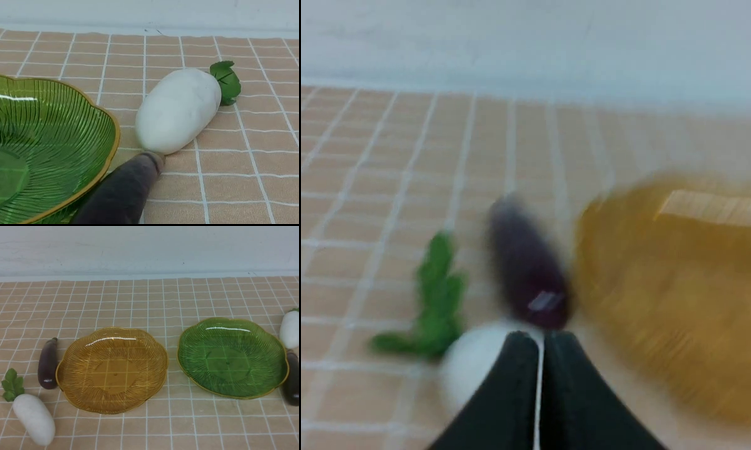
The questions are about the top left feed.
Give your best guess for how wide the radish @ (178, 110) is. Use centimeters. Just the number. 5.8
What's the range from the camera to the eggplant @ (111, 218) (centimeters)? Just the number. 30.4
For the log: distance between the radish @ (178, 110) and the eggplant @ (111, 218) (centimeters)? Just the number. 15.6
